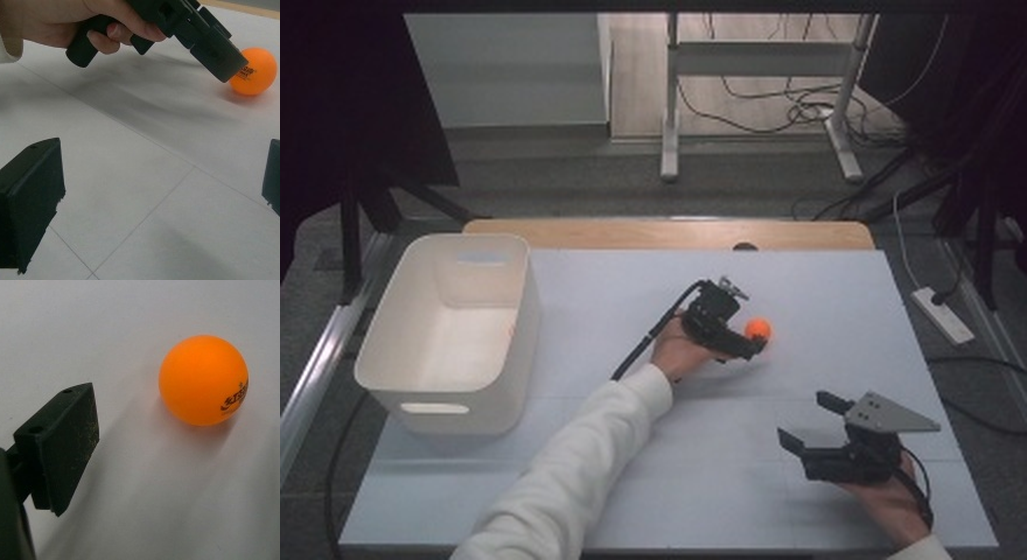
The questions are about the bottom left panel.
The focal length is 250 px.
need width of the orange ping-pong ball at (204, 380) -> 3.7 cm
From the camera, how far is the orange ping-pong ball at (204, 380)? -> 9.7 cm
